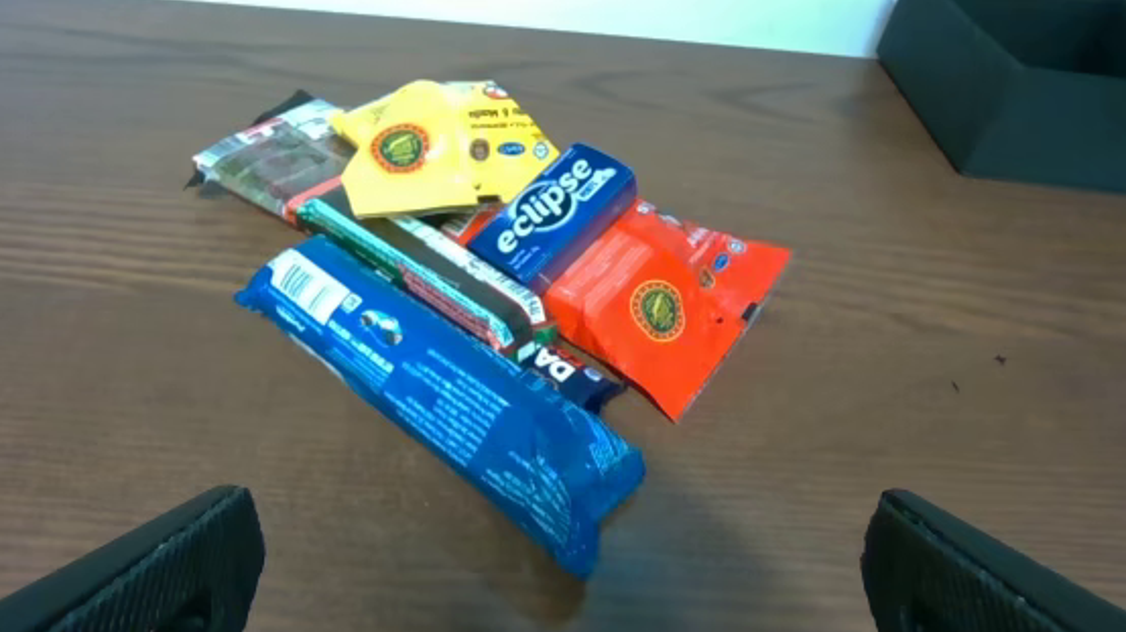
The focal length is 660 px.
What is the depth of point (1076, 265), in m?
0.396
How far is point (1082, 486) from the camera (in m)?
0.278
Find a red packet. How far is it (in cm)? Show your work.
Position in the image: (655, 301)
Edge pixels: (602, 238), (737, 340)
Span in pixels = √((737 − 602)² + (340 − 238)²) = 169 px
Real span ≈ 7.7 cm
Depth = focal length × real span / span in pixels = 660 × 7.7 / 169 = 30.1 cm
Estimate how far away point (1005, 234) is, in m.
0.413
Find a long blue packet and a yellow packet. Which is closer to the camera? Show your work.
Long blue packet: pixel (519, 439), depth ≈ 22.8 cm
Yellow packet: pixel (456, 149), depth ≈ 31.2 cm
Comparison: 22.8 < 31.2
Closer to the camera: long blue packet
